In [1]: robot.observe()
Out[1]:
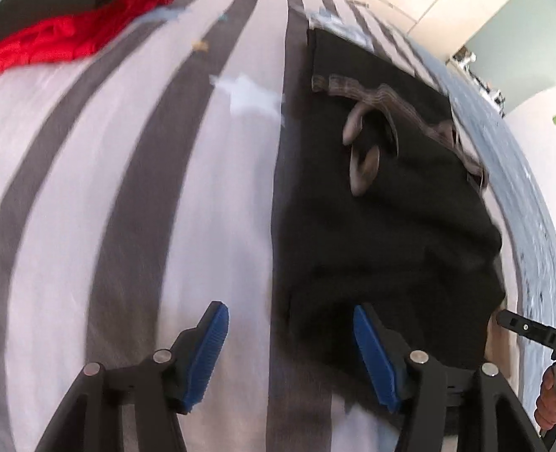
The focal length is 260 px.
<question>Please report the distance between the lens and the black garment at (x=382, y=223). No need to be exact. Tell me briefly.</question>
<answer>The depth is 0.17 m.</answer>
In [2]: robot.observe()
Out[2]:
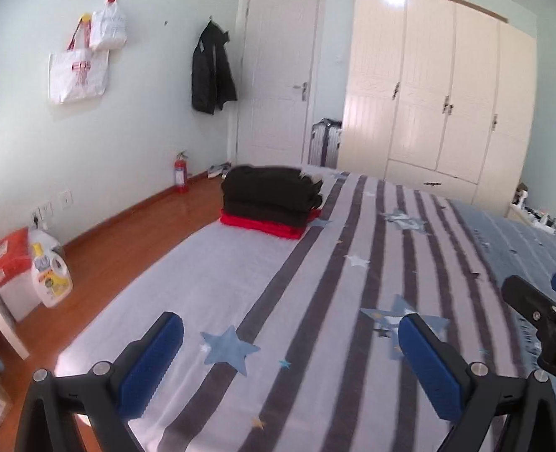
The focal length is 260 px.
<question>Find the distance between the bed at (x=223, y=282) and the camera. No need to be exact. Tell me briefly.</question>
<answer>The bed at (x=223, y=282) sits about 0.55 m away.</answer>
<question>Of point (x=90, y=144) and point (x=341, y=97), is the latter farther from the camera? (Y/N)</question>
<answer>Y</answer>
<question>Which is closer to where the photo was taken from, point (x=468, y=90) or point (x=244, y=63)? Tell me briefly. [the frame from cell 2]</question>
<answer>Point (x=468, y=90), by the look of it.</answer>
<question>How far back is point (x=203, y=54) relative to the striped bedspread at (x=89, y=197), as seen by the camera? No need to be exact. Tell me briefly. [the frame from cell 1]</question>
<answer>0.09 m behind.</answer>
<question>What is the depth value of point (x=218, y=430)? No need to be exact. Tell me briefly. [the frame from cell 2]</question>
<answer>I'd say 0.27 m.</answer>
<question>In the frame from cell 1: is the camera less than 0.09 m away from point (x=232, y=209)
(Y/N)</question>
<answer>N</answer>
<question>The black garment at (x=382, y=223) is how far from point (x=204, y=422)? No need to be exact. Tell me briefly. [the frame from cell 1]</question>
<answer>Just about 0.17 m.</answer>
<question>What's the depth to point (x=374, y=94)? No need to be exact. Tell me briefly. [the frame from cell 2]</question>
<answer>Point (x=374, y=94) sits about 1.63 m away.</answer>
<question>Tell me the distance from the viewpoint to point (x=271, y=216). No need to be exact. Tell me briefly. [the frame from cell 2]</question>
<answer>0.74 m from the camera.</answer>
